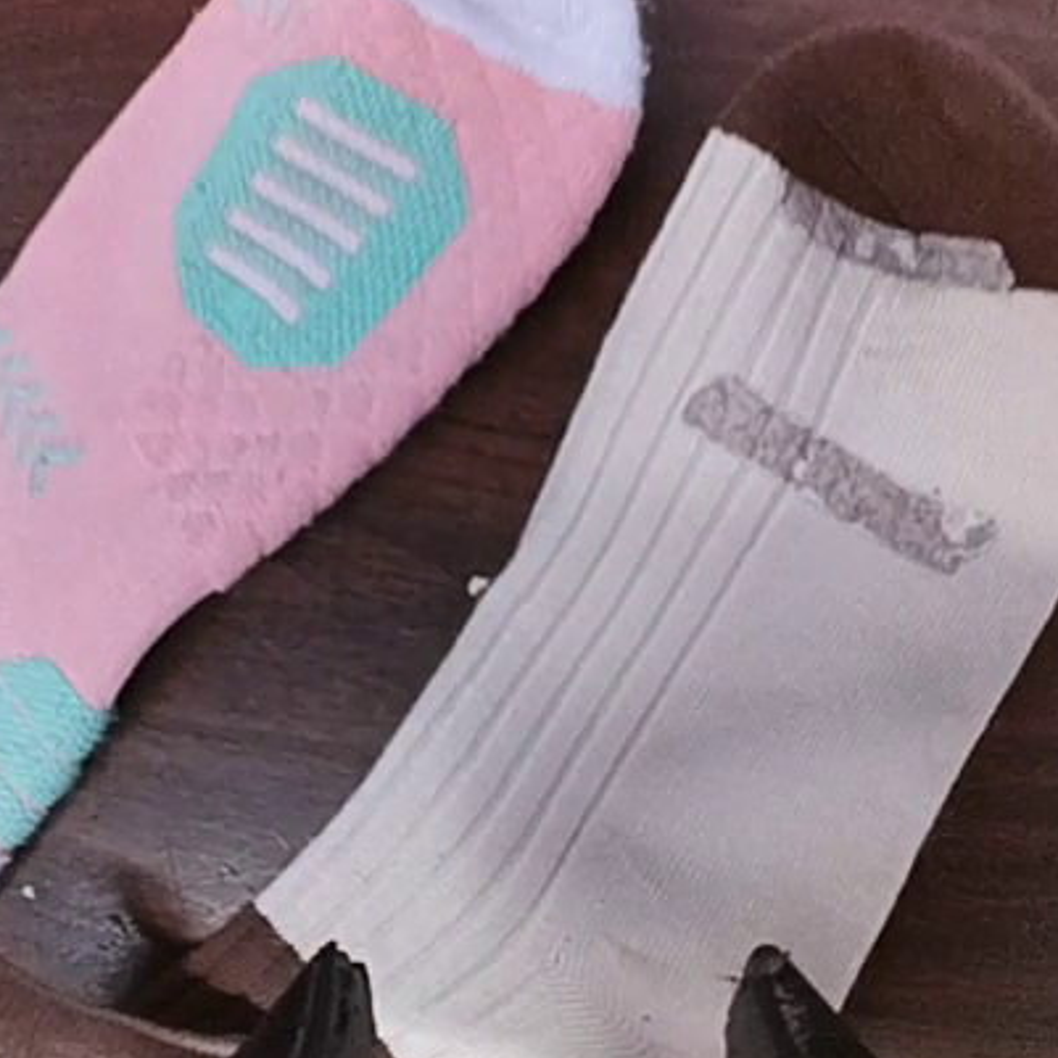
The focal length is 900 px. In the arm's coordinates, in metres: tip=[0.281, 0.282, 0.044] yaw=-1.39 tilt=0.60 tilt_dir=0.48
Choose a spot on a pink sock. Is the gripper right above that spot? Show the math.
Pink sock: at (375, 143)
Where the gripper would land: (591, 915)
Error right in the image ≈ -0.027 m
Error up in the image ≈ 0.116 m
Image right, in the arm's axes = (cos(yaw), sin(yaw)) = (cos(-1.39), sin(-1.39)) = (0.180, -0.984)
Image up, in the arm's axes = (-sin(yaw), cos(yaw)) = (0.984, 0.180)
Move = error right × image right + error up × image up = -0.027 × (0.180, -0.984) + 0.116 × (0.984, 0.180) = (0.109, 0.047) m
Goal = tip + move = (0.281, 0.282) + (0.109, 0.047) = (0.390, 0.329) m
Length of the move = √(0.109² + 0.047²) = 0.119 m
Lined up (within 0.02 m)? 0.119 ≥ 0.02, so no
